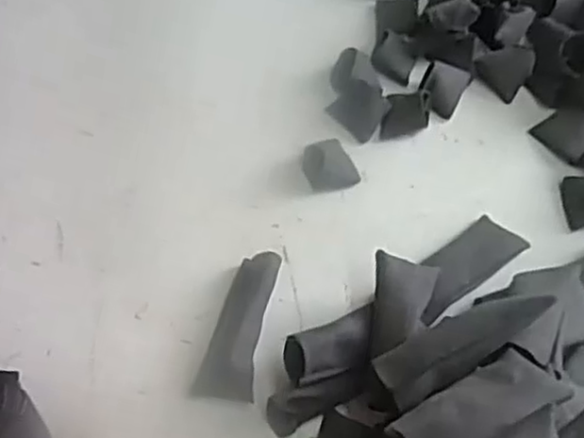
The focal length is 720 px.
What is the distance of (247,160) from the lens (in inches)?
22.70

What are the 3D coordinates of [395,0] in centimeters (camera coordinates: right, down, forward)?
(8.9, -18.7, 67.7)

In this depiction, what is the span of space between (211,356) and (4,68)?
31.3 cm

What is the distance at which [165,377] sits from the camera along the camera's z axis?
469 millimetres

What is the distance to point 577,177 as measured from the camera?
57.9 cm

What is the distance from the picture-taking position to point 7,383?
0.447m

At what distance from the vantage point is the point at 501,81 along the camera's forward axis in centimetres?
63.2

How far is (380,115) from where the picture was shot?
593mm

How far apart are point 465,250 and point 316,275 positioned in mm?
110

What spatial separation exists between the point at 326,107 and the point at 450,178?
0.116 meters

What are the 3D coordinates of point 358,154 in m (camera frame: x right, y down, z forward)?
(0.052, -0.048, 0.587)

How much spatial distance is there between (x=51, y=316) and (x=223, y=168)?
0.578 feet

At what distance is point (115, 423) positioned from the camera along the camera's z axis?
44.7 centimetres

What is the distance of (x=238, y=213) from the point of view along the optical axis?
547 mm

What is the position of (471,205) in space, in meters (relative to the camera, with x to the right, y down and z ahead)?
(0.137, -0.008, 0.571)

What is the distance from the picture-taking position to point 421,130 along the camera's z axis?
609 mm

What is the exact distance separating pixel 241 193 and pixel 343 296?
0.373 ft
